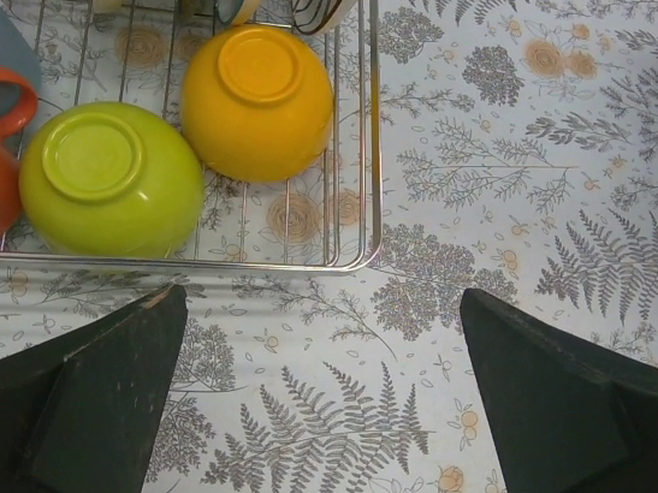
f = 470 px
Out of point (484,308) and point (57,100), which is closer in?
Point (484,308)
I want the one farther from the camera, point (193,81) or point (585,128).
Point (585,128)
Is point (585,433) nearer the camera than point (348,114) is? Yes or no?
Yes
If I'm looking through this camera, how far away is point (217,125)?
292 mm
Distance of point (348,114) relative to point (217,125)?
131 mm
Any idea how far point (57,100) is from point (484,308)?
347 mm
